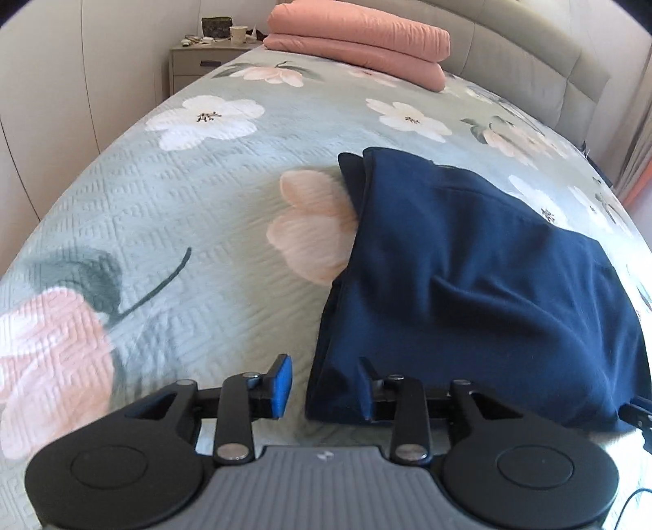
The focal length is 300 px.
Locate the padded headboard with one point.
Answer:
(529, 49)

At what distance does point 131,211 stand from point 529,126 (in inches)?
55.96

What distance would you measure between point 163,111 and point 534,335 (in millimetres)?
571

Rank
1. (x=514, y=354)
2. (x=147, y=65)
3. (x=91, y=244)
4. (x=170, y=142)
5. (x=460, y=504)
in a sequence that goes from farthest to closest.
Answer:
(x=147, y=65) → (x=170, y=142) → (x=91, y=244) → (x=514, y=354) → (x=460, y=504)

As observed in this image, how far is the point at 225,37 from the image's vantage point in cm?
105.5

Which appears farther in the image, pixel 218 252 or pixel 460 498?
pixel 218 252

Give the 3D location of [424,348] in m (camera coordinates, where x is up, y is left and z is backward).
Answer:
(-0.038, -0.065, -0.189)

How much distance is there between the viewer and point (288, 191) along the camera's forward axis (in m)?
0.309

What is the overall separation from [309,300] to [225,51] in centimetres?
140.6

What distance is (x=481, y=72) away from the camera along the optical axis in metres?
1.057

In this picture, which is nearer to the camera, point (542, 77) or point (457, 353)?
point (457, 353)

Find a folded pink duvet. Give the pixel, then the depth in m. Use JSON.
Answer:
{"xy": [359, 41], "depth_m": 0.701}

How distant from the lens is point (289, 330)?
0.218 meters

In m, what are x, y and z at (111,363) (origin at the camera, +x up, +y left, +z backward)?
(-0.052, 0.150, -0.172)

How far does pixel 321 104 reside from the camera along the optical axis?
0.483 meters

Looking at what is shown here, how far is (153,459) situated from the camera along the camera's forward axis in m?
0.052

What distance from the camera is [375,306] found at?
0.203m

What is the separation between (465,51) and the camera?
3.282ft

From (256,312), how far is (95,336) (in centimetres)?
12.9

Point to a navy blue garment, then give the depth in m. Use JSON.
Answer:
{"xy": [481, 277], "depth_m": 0.219}
